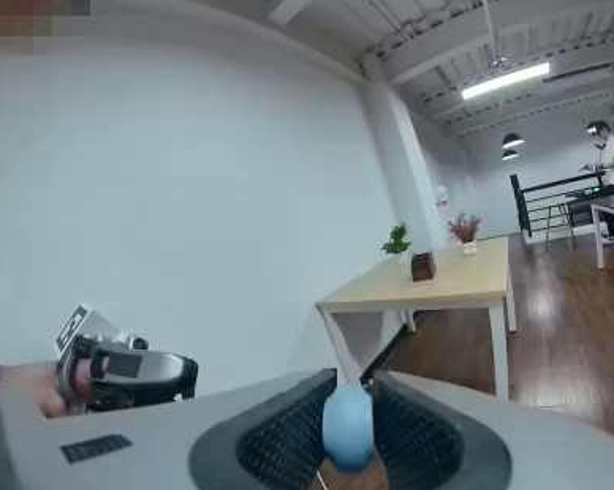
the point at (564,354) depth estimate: 82.5 cm
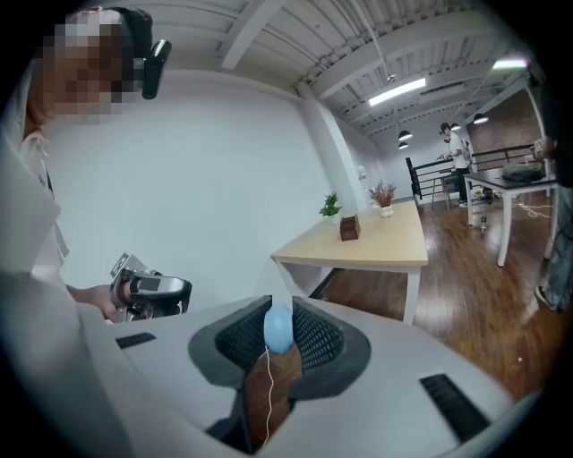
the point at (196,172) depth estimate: 60.5 cm
